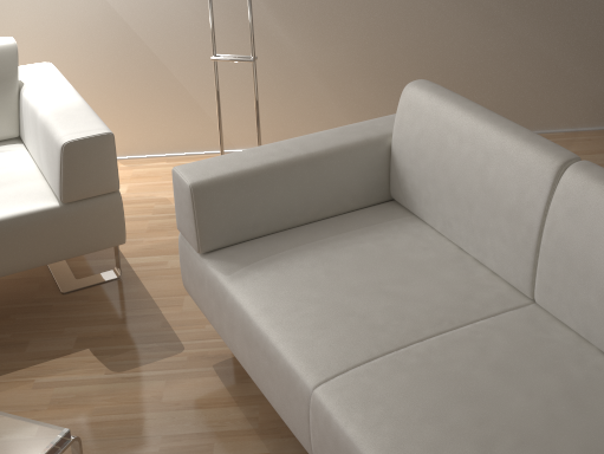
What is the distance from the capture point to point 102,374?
317cm

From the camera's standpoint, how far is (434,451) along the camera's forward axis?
215 centimetres

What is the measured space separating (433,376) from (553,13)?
2.41m

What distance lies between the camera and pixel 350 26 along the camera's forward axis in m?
4.31

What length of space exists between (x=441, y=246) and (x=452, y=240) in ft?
0.12

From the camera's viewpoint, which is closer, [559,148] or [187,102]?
[559,148]

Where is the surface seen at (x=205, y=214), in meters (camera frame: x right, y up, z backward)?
(-0.26, 0.04, -2.92)

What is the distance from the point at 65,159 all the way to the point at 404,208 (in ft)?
3.44

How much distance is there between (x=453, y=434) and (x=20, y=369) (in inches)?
59.8

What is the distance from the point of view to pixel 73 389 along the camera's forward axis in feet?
10.2

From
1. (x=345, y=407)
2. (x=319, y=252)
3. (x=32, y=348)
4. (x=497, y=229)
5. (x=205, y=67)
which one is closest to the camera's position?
(x=345, y=407)

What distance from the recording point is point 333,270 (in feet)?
9.13

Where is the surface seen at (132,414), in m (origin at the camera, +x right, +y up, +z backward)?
(-0.45, -0.49, -2.99)

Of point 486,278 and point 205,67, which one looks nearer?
point 486,278

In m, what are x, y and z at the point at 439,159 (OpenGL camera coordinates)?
(0.38, 0.18, -2.88)

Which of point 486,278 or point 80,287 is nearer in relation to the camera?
point 486,278

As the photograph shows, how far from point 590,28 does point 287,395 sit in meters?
2.52

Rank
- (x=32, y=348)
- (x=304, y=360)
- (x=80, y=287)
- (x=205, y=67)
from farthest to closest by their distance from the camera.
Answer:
(x=205, y=67)
(x=80, y=287)
(x=32, y=348)
(x=304, y=360)

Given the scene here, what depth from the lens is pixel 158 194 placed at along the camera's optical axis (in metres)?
4.22

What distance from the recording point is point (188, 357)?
3.21 metres

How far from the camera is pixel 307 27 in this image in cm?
431

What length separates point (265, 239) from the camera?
2.98 m

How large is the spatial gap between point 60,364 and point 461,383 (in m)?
1.38
